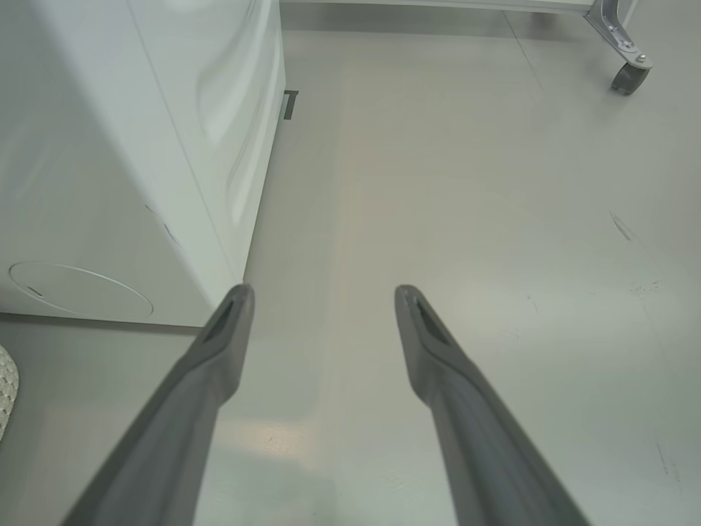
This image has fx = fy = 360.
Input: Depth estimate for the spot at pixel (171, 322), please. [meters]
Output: 0.311 m
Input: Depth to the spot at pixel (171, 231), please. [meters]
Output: 0.208 m
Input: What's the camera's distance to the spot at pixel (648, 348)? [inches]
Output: 14.8 in
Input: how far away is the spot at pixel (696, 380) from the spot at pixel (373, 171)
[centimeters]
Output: 41.3 cm
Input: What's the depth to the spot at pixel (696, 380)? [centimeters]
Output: 35.9 cm
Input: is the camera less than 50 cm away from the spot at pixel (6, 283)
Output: yes
